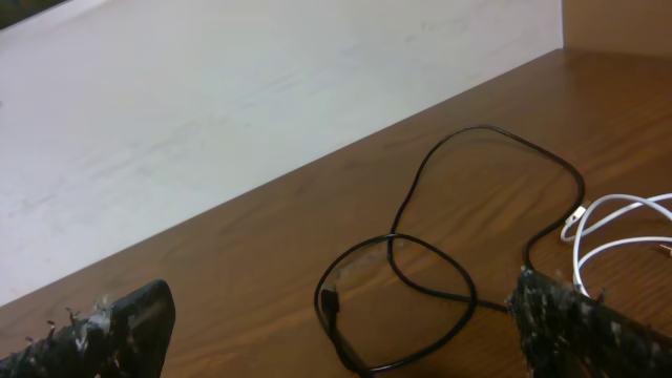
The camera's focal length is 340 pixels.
Q: Give the horizontal offset in the image from the fingertips to the wooden side board @ [242, 260]. Measure in centimeters.
A: 12cm left.
Q: What's the approach-axis offset to the wooden side board @ [242, 260] from the fingertips? Measure in centimeters.
A: 29cm.
